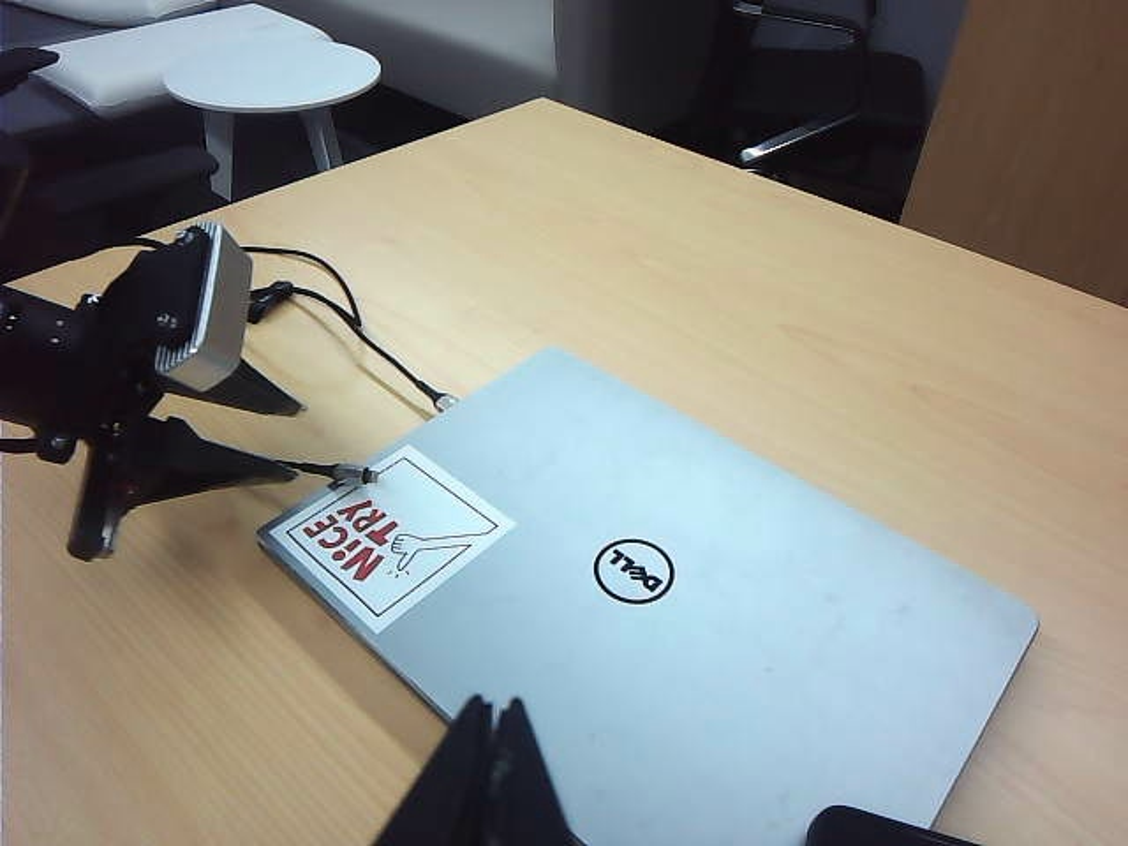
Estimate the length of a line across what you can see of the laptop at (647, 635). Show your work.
Real size ≈ 31.8 cm
Edges: (355, 475), (946, 799)
Size in pixels = √((946 - 355)² + (799 - 475)²) = 674 px
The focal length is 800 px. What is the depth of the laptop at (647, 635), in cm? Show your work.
Depth = focal length × real size / size in pixels = 800 × 31.8 / 674 = 37.7 cm
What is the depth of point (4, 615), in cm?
39.6
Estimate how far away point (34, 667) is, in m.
0.375
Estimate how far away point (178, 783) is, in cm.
33.6
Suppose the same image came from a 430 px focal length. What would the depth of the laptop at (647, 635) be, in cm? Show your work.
Depth = focal length × real size / size in pixels = 430 × 31.8 / 674 = 20.3 cm
